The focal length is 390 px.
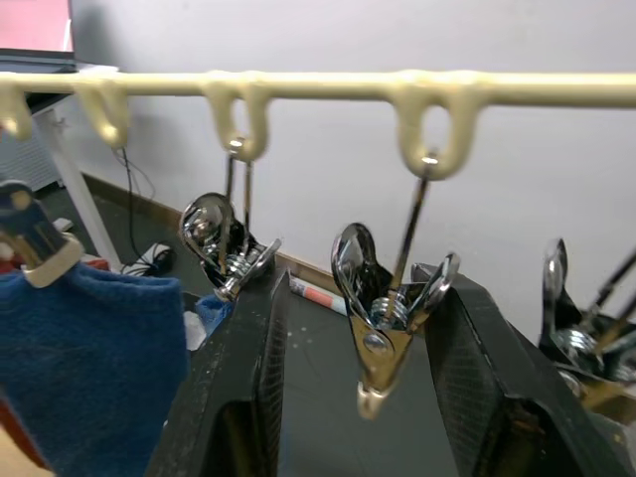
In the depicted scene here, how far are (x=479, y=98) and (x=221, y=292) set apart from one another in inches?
2.77

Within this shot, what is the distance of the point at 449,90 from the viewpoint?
0.083m

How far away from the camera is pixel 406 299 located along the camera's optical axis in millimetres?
86

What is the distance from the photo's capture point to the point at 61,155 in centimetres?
93.0

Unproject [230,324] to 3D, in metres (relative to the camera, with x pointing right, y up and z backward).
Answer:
(-0.017, -0.017, -0.073)

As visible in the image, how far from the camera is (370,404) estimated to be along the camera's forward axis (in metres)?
0.115

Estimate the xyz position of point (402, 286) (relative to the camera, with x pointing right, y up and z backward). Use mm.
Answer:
(19, -12, -87)

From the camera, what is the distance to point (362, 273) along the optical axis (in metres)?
0.091

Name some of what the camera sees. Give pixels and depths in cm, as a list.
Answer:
- bare metal clip (383,309): 8.5 cm

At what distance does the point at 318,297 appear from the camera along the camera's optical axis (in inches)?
42.66

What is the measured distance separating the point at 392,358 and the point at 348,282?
0.020 m

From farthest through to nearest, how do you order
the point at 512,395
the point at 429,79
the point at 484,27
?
1. the point at 484,27
2. the point at 429,79
3. the point at 512,395

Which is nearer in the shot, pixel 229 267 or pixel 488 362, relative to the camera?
pixel 488 362

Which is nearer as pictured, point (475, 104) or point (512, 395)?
point (512, 395)

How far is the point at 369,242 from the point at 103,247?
1.151 meters

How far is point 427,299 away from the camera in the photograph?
8.1 cm

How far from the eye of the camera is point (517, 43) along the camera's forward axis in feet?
2.163

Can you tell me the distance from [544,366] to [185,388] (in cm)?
6.0
